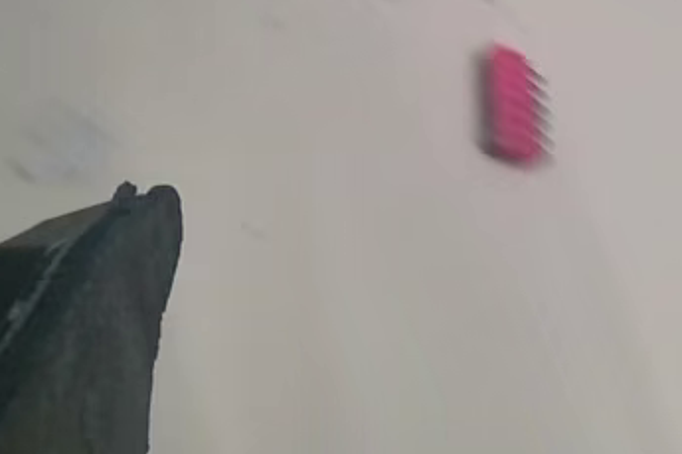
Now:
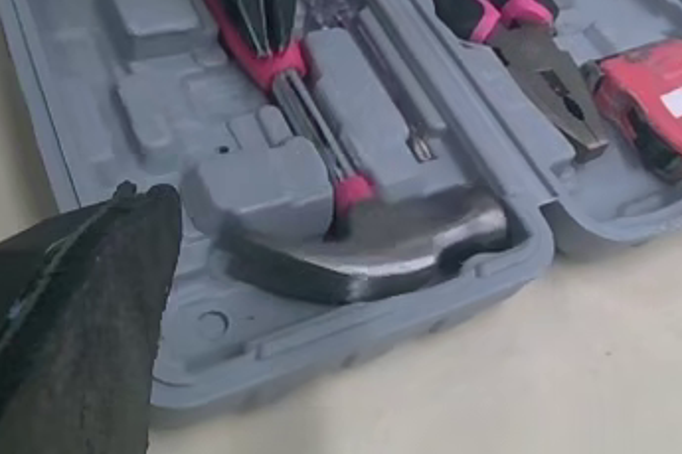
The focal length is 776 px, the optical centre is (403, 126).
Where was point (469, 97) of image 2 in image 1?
out of view
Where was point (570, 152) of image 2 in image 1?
out of view
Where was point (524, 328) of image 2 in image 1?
out of view
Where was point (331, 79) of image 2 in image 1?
out of view
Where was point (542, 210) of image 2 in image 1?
out of view
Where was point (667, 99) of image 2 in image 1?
out of view
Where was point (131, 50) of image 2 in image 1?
out of view
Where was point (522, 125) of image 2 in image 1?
out of view
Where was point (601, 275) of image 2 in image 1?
out of view
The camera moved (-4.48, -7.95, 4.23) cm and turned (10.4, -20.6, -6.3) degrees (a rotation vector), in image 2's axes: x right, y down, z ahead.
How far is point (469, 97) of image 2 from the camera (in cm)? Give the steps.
Same point in image 1: out of view, so can't triangulate
Depth ≈ 24.3 cm
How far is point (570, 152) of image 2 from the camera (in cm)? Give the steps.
Same point in image 1: out of view, so can't triangulate
Depth ≈ 24.2 cm
